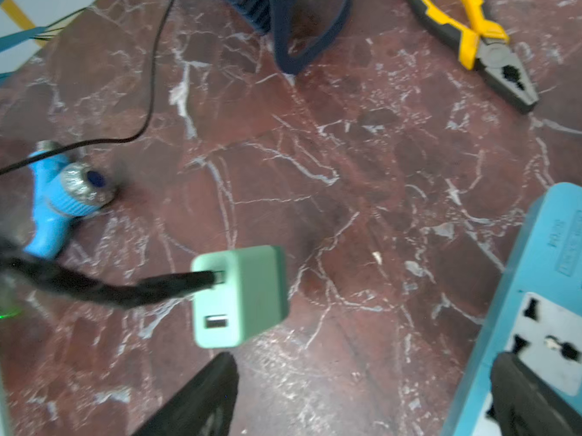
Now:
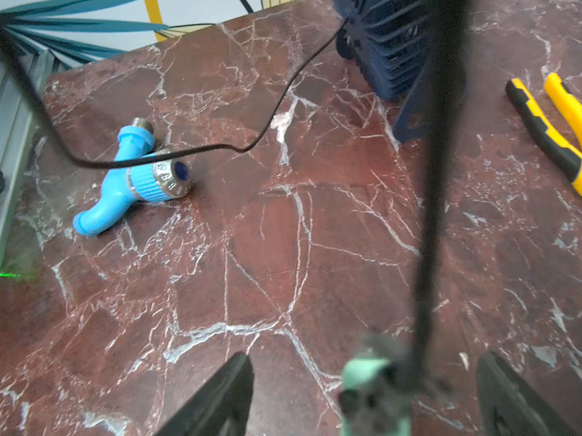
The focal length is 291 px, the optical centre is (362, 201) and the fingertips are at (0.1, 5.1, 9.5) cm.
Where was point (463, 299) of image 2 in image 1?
[371, 207]
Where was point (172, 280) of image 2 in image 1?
[127, 275]
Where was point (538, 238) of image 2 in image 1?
[432, 127]
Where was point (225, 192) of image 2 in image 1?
[148, 183]
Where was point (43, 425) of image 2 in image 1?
[69, 412]
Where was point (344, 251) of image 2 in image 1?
[263, 200]
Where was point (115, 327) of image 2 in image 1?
[94, 327]
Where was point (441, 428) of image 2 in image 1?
[365, 316]
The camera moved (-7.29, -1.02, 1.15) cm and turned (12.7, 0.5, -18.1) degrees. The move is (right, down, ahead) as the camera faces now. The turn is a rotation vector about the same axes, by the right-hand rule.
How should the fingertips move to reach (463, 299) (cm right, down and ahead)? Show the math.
Same point in image 1: (371, 207)
Lens distortion: small
With the camera's turn undone = (371, 207) rotated by (-12.7, -0.5, 18.1) degrees = (356, 274)
Shift in x = 356 − 463 = -107 px
Pixels from centre = 356 − 362 = -6 px
Depth = (focal length × move right − pixels from centre × move ahead) / shift = (291 × (-7.29) − (-6) × 1.15) / (-107) = (-2121.39 − (-6.9)) / (-107) = -2114.49 / (-107) = 19.8 cm
Right of the camera ≈ 6.9 cm
Down from the camera ≈ 6.2 cm
Offset = (right, down, depth) − fingertips = (6.9, 6.2, 19.8) − (0.1, 5.1, 9.5) = (6.8, 1.1, 10.3) cm
If I closed now, would that point be between the fingertips? no
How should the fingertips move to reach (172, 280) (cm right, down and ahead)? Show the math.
Same point in image 1: (127, 275)
Lens distortion: small
With the camera's turn undone = (127, 275) rotated by (-12.7, -0.5, 18.1) degrees = (87, 263)
Shift in x = 87 − 172 = -85 px
Pixels from centre = 87 − 362 = -275 px
Depth = (focal length × move right − pixels from centre × move ahead) / shift = (291 × (-7.29) − (-275) × 1.15) / (-85) = (-2121.39 − (-316.25)) / (-85) = -1805.14 / (-85) = 21.2 cm
Right of the camera ≈ -13.9 cm
Down from the camera ≈ 5.4 cm
Offset = (right, down, depth) − fingertips = (-13.9, 5.4, 21.2) − (0.1, 5.1, 9.5) = (-14.0, 0.3, 11.7) cm
If I closed now, would that point be between the fingertips? no
